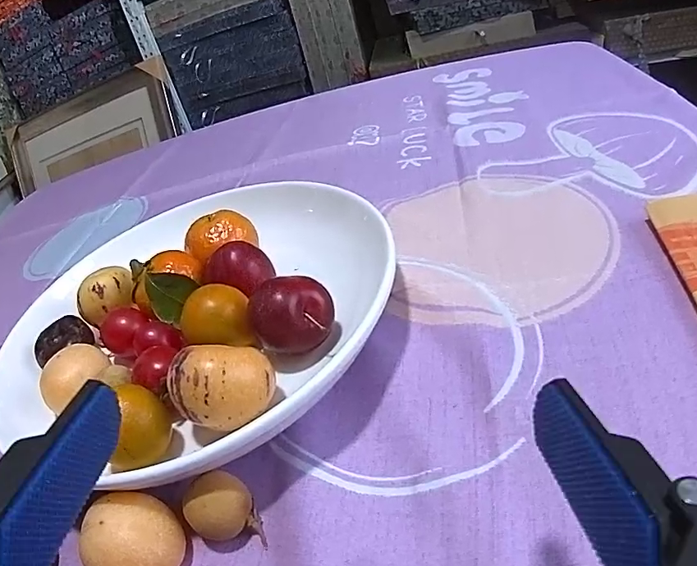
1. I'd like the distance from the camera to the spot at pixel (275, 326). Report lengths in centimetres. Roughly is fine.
23
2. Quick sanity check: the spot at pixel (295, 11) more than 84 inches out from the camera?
no
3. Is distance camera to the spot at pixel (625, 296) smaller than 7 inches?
no
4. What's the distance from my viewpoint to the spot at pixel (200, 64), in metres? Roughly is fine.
1.32
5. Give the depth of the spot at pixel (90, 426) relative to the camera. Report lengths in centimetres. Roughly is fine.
9
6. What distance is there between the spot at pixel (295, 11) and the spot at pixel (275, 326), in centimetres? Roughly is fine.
126
